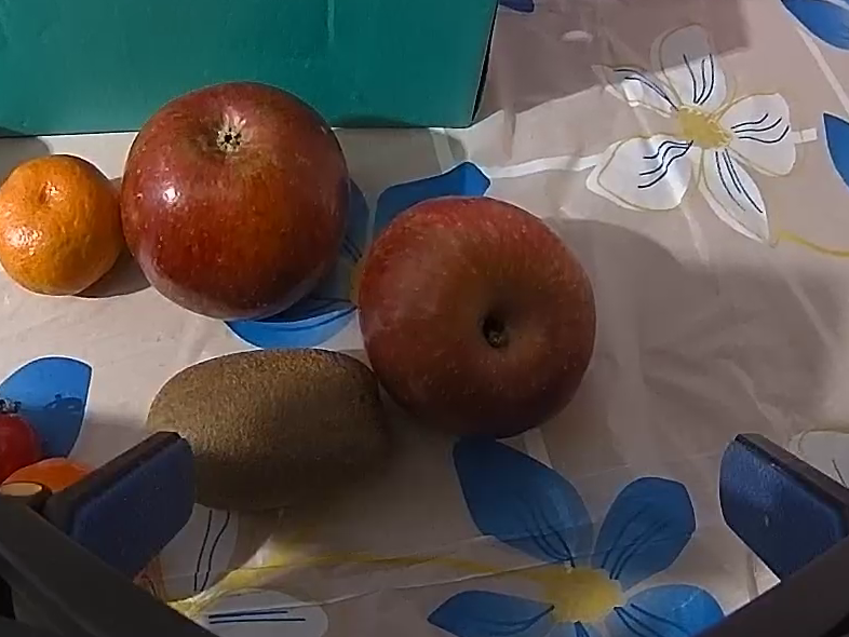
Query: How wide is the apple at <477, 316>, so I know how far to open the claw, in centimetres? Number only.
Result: 6.4
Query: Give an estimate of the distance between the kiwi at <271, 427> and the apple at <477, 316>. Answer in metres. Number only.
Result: 0.060
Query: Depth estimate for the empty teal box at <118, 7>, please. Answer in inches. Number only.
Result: 8.4
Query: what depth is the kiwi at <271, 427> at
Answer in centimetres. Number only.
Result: 19.9
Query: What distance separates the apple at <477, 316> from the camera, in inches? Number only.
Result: 8.0
